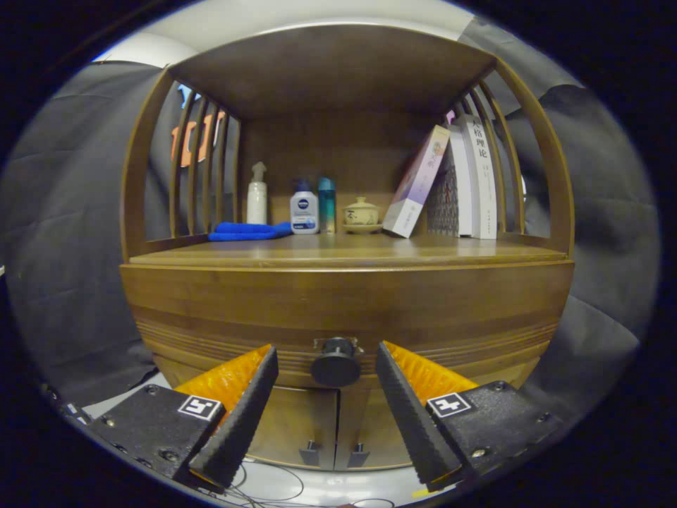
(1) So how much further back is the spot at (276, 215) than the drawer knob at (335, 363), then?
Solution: 38.3 cm farther.
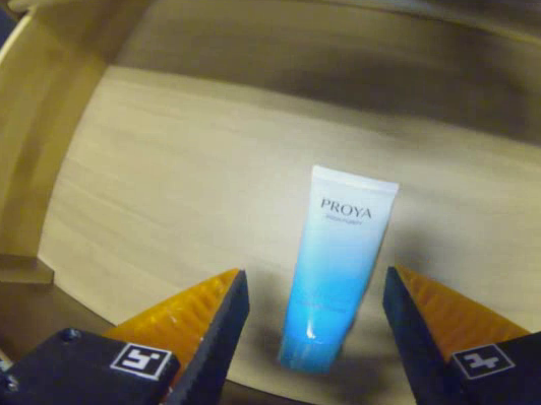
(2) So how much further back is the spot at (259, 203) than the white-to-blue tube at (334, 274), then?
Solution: 2.6 cm farther.
